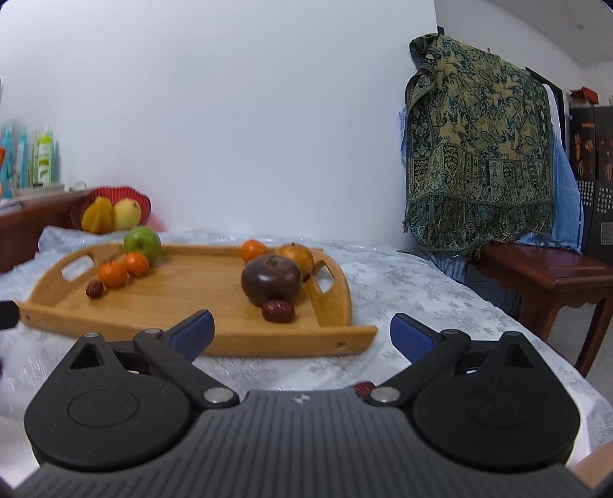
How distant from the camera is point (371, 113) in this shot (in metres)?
0.726

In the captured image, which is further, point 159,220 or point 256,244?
point 159,220

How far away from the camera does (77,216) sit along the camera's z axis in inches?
20.93

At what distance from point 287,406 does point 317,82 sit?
80.3 cm

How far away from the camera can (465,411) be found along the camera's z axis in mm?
46

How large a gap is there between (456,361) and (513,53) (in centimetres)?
326.9

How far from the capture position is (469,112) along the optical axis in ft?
2.115

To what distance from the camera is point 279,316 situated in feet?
0.850

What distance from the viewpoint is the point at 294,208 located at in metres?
0.775

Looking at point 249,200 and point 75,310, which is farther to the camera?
point 249,200

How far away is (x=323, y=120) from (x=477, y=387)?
2.516 ft

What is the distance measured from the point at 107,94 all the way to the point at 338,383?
95.8 cm

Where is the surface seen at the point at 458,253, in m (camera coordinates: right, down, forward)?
(0.400, 0.021, 0.662)

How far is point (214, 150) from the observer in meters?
0.719

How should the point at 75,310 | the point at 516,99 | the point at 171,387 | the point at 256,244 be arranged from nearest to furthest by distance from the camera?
the point at 171,387
the point at 75,310
the point at 256,244
the point at 516,99

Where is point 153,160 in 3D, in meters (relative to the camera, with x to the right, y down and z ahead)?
(-0.428, -0.240, 0.706)

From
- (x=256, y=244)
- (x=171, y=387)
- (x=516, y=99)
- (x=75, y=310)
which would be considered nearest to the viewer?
(x=171, y=387)

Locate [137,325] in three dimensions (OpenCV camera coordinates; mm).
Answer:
(-138, 67, 202)

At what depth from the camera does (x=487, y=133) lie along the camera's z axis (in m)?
0.664

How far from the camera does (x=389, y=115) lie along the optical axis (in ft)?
2.400

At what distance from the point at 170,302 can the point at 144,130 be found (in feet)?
2.100

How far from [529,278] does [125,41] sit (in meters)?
1.256

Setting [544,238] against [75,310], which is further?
[544,238]
